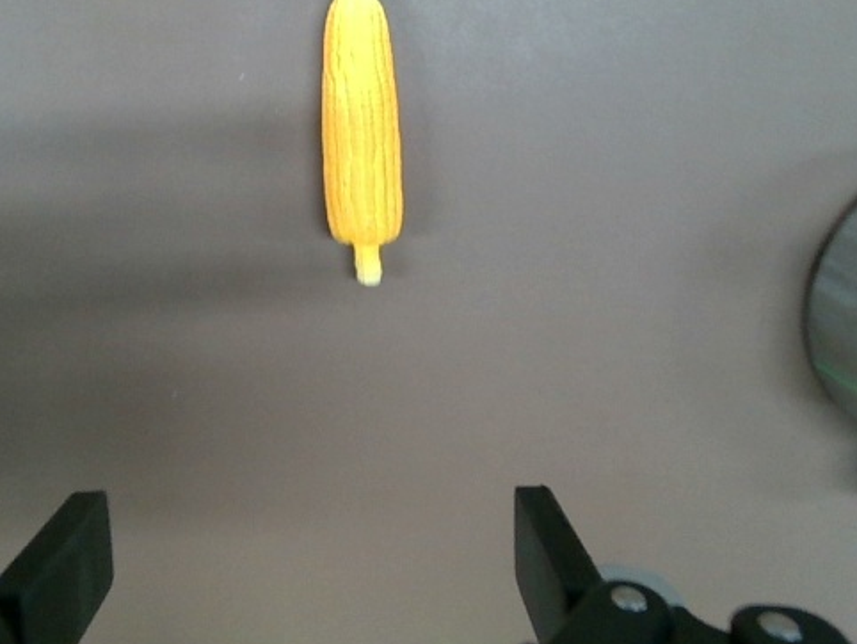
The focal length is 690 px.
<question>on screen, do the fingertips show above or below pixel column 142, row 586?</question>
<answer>above</answer>
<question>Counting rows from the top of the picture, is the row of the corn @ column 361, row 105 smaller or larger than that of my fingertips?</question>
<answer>smaller</answer>
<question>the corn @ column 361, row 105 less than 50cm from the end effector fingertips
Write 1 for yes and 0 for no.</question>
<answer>1</answer>
